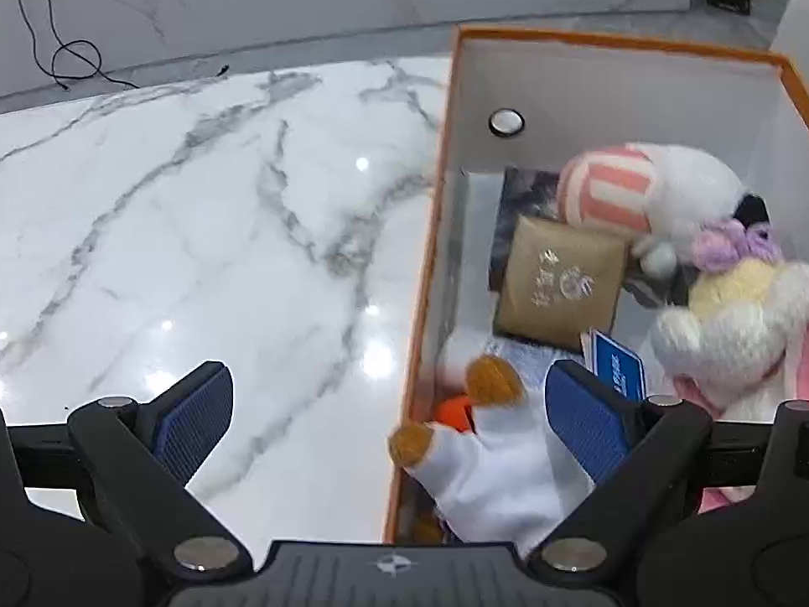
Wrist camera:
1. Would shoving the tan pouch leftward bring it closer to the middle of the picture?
yes
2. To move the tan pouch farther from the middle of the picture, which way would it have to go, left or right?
right
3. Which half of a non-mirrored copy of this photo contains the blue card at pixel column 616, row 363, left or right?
right
